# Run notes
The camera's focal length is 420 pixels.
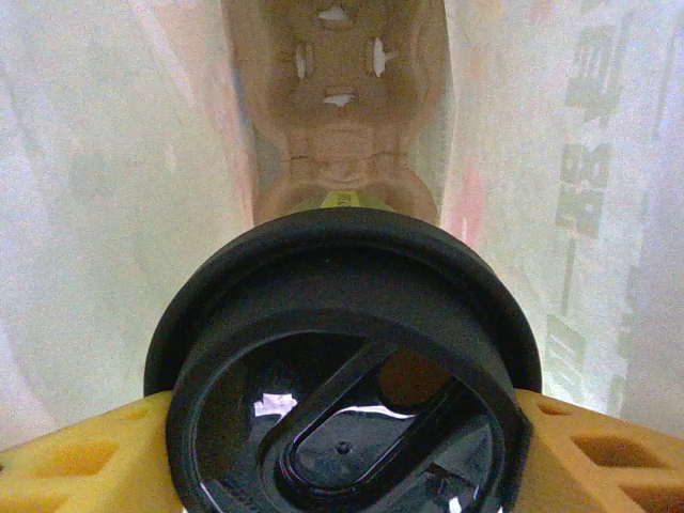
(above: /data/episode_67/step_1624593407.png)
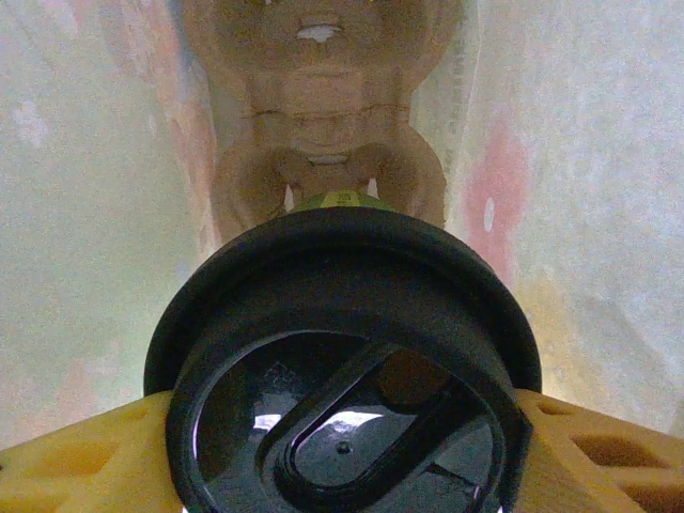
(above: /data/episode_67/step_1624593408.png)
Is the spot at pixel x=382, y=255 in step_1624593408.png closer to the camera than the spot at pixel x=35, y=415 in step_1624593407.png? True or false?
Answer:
true
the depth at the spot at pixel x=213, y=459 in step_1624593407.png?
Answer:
about 80 mm
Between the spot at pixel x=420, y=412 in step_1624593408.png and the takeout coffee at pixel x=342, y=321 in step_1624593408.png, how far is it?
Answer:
about 30 mm
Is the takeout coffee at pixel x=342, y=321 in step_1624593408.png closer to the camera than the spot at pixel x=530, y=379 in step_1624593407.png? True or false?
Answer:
true
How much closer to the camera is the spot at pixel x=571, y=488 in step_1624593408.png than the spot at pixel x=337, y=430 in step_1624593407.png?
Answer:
21 mm
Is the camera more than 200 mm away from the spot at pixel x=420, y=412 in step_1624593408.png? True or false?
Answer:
false
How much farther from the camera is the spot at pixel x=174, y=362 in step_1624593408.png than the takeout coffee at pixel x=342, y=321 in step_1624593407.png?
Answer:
23 mm
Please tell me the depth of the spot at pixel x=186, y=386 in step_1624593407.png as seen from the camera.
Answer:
about 71 mm
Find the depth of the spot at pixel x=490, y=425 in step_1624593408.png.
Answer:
about 75 mm
